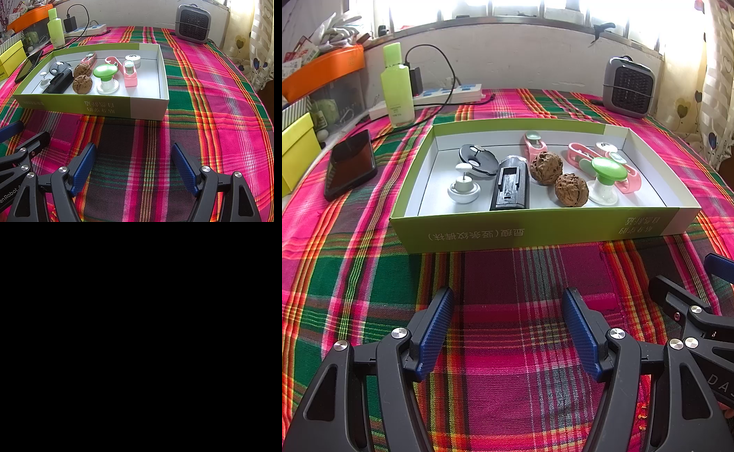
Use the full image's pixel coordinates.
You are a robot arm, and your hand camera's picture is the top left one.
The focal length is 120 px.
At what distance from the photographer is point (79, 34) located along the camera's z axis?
14.30 inches

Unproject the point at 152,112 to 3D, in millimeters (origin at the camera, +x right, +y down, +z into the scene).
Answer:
(16, 2, 129)

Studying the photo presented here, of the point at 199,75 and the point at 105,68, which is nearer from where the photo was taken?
the point at 105,68

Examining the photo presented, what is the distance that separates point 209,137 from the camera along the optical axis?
0.418 feet

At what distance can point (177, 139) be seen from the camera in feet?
0.417

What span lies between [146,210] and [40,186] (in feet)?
0.290

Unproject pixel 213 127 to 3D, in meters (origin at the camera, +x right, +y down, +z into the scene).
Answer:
(0.099, 0.021, 0.136)

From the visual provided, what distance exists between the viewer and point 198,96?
16.9 centimetres

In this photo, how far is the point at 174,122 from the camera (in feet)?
0.463

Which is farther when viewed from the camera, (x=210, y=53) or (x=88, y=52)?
(x=210, y=53)

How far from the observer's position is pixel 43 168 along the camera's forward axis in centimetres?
9.7

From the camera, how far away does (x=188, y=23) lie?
29.2cm

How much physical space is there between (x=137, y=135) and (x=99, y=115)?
5.2 cm

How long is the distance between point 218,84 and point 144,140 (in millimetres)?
185

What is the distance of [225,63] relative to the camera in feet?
0.870

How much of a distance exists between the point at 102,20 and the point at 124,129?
61.9 centimetres

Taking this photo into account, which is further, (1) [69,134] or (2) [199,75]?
(2) [199,75]
